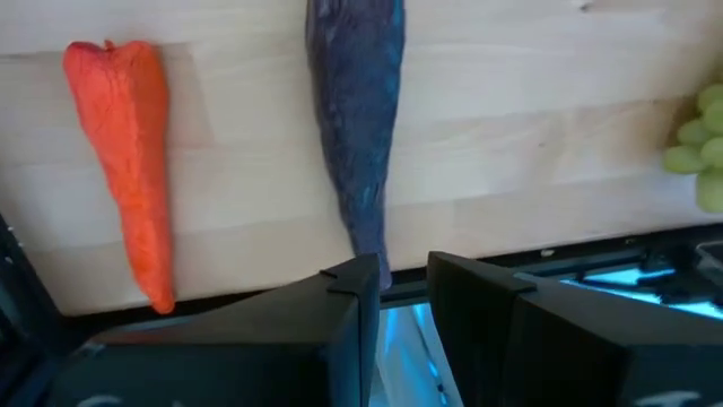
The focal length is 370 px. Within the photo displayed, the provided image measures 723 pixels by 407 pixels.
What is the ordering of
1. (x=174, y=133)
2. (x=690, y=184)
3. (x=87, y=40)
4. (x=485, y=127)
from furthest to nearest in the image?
(x=690, y=184), (x=485, y=127), (x=174, y=133), (x=87, y=40)

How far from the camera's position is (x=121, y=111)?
0.449 ft

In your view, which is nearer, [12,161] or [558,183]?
[12,161]

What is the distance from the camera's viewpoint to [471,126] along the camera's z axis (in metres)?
0.19

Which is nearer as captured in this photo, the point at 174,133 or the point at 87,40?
the point at 87,40

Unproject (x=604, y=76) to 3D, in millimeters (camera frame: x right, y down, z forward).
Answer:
(125, -68, 188)

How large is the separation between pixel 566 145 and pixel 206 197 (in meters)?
0.20

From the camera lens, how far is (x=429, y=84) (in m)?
0.17

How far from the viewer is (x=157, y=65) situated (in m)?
0.14

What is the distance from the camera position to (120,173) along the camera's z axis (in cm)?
15.1

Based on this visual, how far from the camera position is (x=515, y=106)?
18.7 cm

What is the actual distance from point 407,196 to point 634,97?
136mm

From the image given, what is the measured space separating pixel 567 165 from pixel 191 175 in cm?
20.6

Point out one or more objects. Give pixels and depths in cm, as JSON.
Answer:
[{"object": "purple eggplant", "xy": [356, 113], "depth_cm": 15.0}, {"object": "orange carrot", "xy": [123, 158], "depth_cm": 14.8}]

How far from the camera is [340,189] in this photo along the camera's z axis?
6.95 inches

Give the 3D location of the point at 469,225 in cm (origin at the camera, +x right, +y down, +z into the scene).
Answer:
(6.4, 1.1, 22.4)

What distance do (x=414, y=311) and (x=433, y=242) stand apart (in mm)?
52

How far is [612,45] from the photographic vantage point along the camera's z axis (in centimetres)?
18.0
